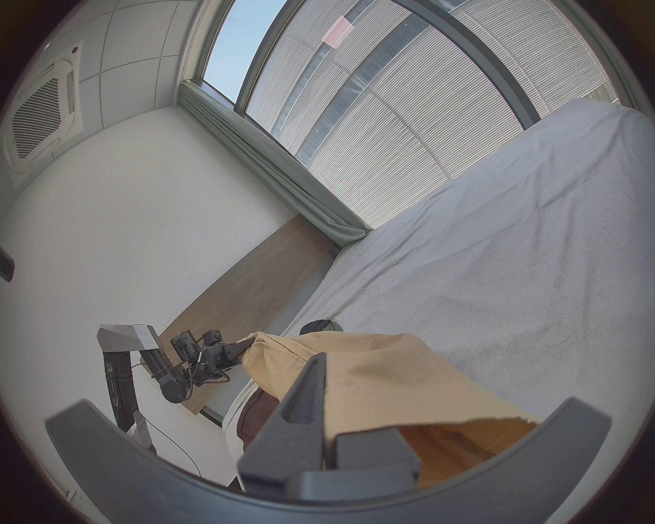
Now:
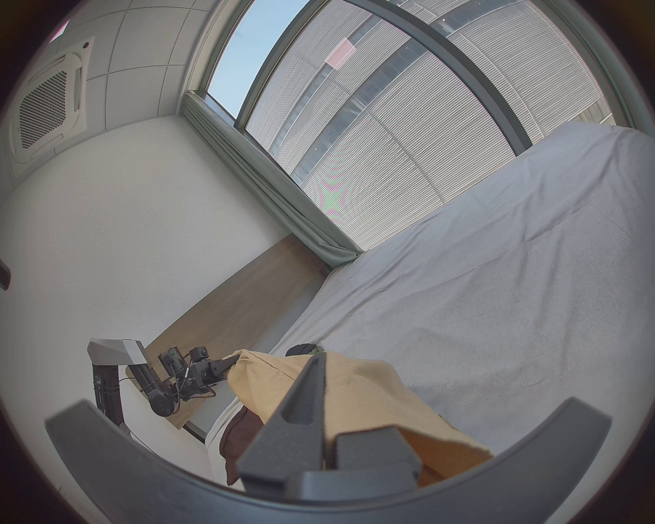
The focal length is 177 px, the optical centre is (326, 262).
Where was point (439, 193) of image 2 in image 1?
[446, 171]
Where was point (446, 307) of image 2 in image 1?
[464, 274]
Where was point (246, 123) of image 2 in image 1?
[246, 106]
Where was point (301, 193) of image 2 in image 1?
[307, 172]
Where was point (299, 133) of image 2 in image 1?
[302, 112]
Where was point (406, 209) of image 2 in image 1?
[414, 184]
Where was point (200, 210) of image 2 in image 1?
[206, 196]
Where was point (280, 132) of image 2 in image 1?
[280, 115]
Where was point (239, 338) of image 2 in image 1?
[252, 319]
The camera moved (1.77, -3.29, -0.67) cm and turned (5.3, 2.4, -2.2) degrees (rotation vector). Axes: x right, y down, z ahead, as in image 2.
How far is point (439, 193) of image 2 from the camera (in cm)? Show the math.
Match in image 1: (446, 171)
Lens distortion: too large to triangulate
Depth by eye ≈ 95.9 cm
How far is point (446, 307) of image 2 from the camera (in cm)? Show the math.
Match in image 1: (464, 274)
Lens distortion: too large to triangulate
Depth by eye ≈ 34.3 cm
